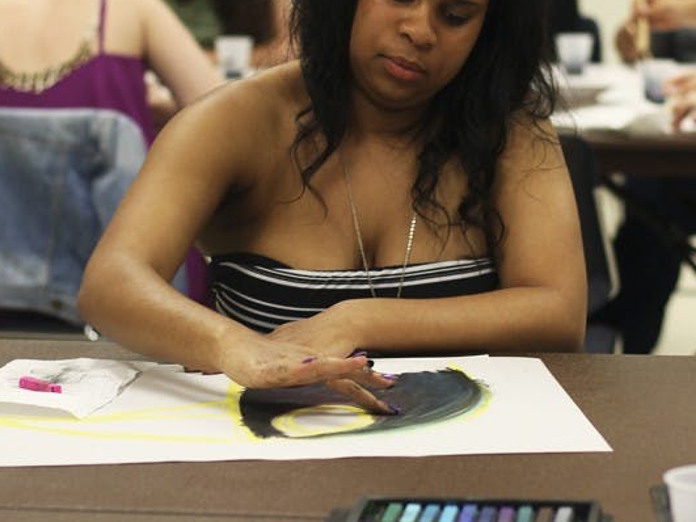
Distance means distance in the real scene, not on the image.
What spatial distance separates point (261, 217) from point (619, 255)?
8.33 feet

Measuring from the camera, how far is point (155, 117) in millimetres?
3871

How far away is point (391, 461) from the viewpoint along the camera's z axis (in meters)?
1.36

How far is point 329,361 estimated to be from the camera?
59.7 inches

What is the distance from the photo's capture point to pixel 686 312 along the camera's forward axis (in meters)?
5.68

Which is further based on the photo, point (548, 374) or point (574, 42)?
point (574, 42)

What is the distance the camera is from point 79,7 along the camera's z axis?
3.34 meters

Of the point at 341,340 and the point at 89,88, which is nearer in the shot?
the point at 341,340

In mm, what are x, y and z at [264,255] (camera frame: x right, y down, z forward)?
(-103, -7, 1985)

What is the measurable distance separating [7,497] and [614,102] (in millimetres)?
3109

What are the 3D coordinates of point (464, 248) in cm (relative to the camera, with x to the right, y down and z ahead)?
(15, -2, 200)

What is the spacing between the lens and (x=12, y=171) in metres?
2.79

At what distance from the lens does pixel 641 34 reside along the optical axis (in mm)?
4376

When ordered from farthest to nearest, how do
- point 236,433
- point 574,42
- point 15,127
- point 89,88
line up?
point 574,42
point 89,88
point 15,127
point 236,433

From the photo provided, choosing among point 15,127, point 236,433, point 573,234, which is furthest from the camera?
point 15,127

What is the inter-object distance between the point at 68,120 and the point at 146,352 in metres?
1.13

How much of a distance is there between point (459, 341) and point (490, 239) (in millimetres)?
252

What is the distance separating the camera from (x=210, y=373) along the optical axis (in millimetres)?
1671

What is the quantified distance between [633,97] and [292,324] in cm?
279

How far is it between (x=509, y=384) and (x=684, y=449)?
263 millimetres

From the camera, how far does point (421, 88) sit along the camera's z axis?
77.6 inches

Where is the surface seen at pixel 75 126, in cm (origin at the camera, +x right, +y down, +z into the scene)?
(-47, -23, 277)

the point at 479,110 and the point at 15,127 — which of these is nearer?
the point at 479,110
